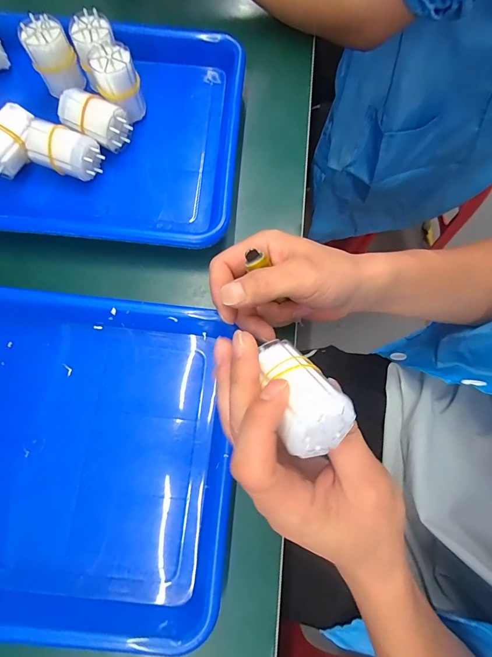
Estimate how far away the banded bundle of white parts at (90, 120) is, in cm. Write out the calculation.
Opposite edges: (59, 98), (130, 137)
Actual size: about 8.1 cm
Apparent size = sqrt((130 - 59)^2 + (137 - 98)^2) = 81 px
Focal length: about 350 px
Depth = focal length * actual size / apparent size = 350 * 8.1 / 81 = 35.0 cm
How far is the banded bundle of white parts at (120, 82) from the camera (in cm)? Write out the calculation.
Opposite edges: (115, 42), (133, 124)
Actual size: about 8.1 cm
Apparent size = sqrt((133 - 115)^2 + (124 - 42)^2) = 84 px
Depth = focal length * actual size / apparent size = 350 * 8.1 / 84 = 33.8 cm
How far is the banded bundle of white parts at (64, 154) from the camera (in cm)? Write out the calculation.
Opposite edges: (25, 136), (102, 170)
Actual size: about 8.1 cm
Apparent size = sqrt((102 - 25)^2 + (170 - 136)^2) = 84 px
Depth = focal length * actual size / apparent size = 350 * 8.1 / 84 = 33.8 cm
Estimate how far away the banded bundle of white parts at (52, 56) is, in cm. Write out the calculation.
Opposite edges: (31, 14), (68, 89)
Actual size: about 8.2 cm
Apparent size = sqrt((68 - 31)^2 + (89 - 14)^2) = 84 px
Depth = focal length * actual size / apparent size = 350 * 8.2 / 84 = 34.2 cm
